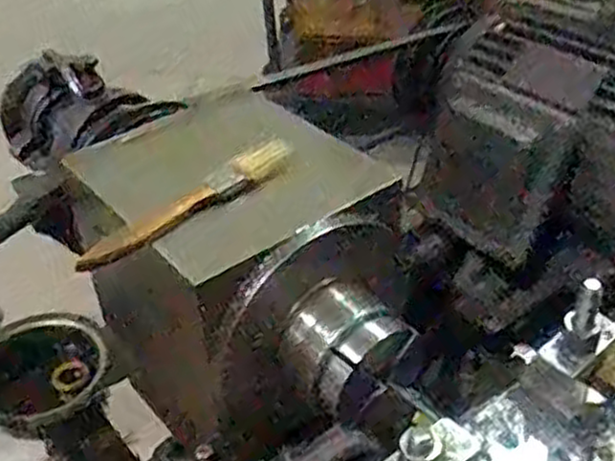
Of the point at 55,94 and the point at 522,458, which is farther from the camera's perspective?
the point at 55,94

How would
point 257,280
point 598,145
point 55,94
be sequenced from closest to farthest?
point 257,280 → point 598,145 → point 55,94

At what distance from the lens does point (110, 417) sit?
694mm

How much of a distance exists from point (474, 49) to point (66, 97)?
0.376m

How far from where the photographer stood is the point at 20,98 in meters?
0.672

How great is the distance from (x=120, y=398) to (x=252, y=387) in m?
0.245

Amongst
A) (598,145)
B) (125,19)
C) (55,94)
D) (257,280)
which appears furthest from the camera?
(125,19)

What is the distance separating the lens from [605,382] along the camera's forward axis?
0.445 meters

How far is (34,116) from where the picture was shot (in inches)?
27.10

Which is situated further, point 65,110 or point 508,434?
point 65,110

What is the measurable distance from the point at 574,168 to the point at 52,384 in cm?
49.5

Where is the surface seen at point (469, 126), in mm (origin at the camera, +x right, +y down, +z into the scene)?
(132, -85, 620)

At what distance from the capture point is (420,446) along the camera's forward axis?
1.179 feet

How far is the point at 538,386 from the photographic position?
0.452 meters

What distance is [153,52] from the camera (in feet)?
3.425

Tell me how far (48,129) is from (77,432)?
0.283 meters

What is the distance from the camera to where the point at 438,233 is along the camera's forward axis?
63.9 centimetres

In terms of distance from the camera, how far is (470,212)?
0.626 m

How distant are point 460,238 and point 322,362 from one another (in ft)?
0.805

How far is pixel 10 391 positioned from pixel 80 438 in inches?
3.01

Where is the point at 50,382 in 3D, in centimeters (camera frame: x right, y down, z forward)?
(-23.8, 14.0, 69.4)

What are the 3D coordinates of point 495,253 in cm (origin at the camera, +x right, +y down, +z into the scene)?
(15.6, 1.9, 62.8)

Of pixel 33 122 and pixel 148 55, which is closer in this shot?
pixel 33 122
